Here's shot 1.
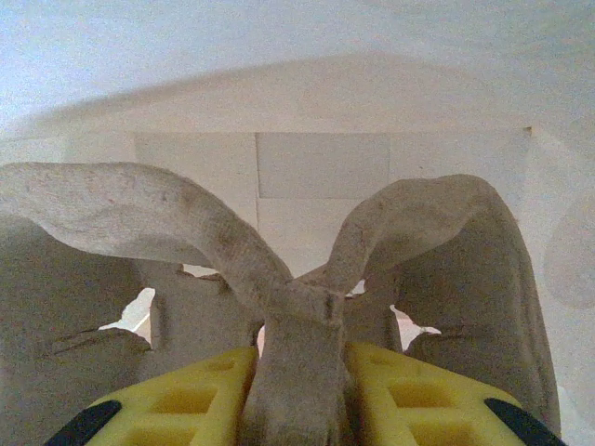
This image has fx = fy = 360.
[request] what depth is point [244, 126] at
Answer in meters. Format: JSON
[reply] {"result_m": 0.193}
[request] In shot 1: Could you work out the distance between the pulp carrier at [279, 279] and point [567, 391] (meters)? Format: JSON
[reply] {"result_m": 0.242}
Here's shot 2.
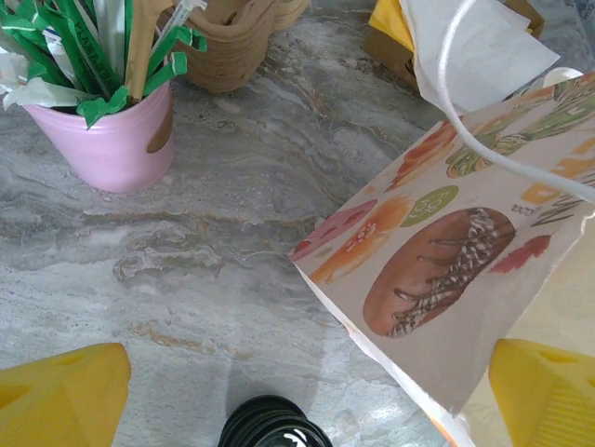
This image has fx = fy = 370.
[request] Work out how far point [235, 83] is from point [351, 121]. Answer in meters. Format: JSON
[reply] {"result_m": 0.163}
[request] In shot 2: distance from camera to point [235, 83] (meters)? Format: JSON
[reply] {"result_m": 0.384}
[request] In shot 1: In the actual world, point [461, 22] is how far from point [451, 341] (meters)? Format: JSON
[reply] {"result_m": 0.143}
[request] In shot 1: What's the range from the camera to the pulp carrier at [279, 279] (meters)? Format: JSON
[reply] {"result_m": 0.064}
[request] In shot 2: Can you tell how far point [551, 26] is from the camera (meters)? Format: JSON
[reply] {"result_m": 0.639}
